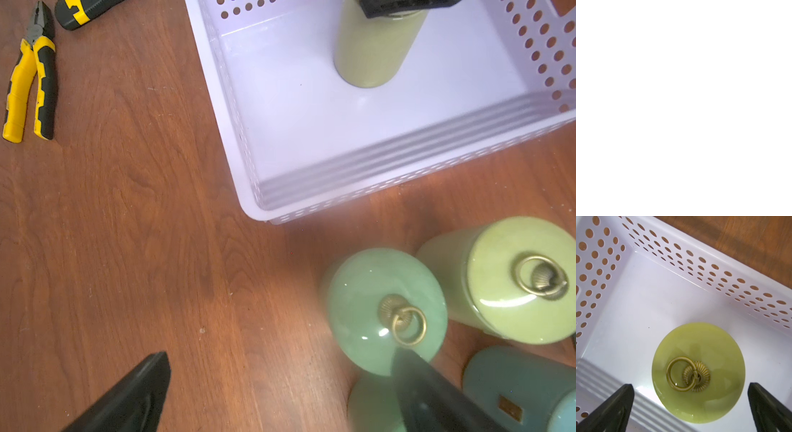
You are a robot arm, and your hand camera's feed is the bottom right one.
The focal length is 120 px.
- wrist view, how much up or down to line the jaws with the round yellow-green lid located at (x=698, y=346)? A rough figure will do.
- 3 cm up
- distance from camera to the round yellow-green lid located at (x=698, y=346)? A rough figure will do.
- 10 cm
